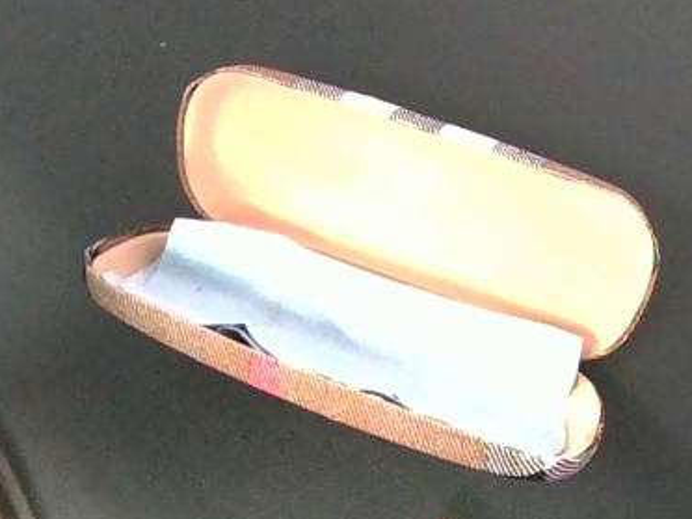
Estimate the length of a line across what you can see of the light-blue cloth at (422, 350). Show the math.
True size ≈ 12.9 cm
Opposite edges: (157, 262), (567, 398)
Size in the image = √((567 - 157)² + (398 - 262)²) = 432 px
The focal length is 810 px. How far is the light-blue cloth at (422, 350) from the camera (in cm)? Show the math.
Depth = focal length · true size / size in the image = 810 · 12.9 / 432 = 24.2 cm
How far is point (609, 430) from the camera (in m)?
0.260
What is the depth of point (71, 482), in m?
0.252
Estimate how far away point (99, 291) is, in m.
0.226
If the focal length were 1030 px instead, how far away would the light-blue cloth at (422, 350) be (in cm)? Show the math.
Depth = focal length · true size / size in the image = 1030 · 12.9 / 432 = 30.8 cm
